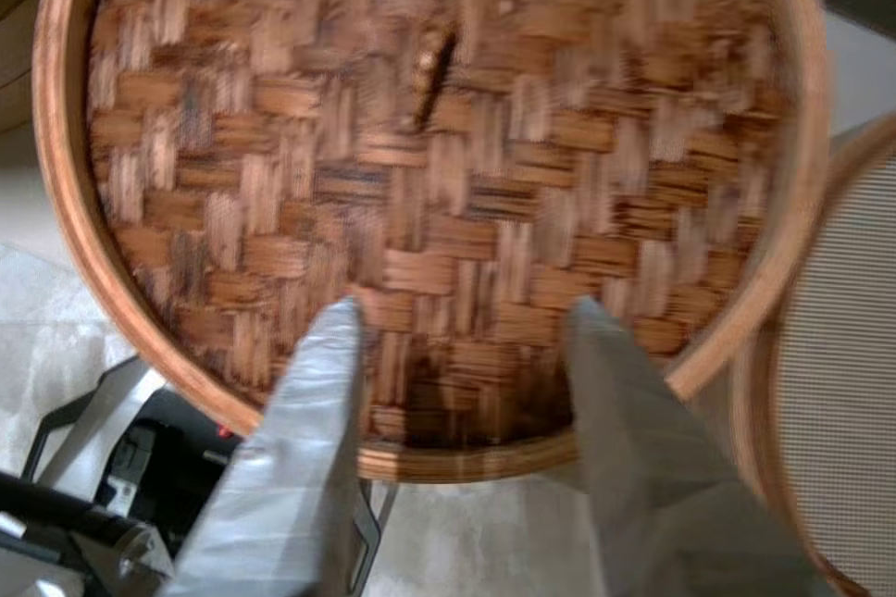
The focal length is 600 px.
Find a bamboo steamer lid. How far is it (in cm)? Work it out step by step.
Position in the image: (463, 155)
Endpoints: (67, 236), (808, 236)
Span in the image = 808 - 67 = 741 px
Physical span ≈ 25.6 cm
Depth = focal length * physical span / span in the image = 600 * 25.6 / 741 = 20.7 cm
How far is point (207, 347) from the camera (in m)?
0.213
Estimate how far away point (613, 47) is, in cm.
20.6
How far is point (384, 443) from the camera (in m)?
0.208
